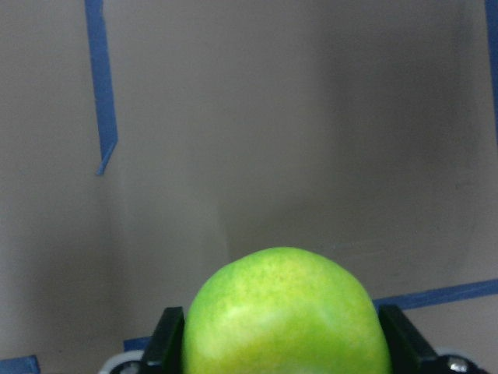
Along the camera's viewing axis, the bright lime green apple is 6 inches out.
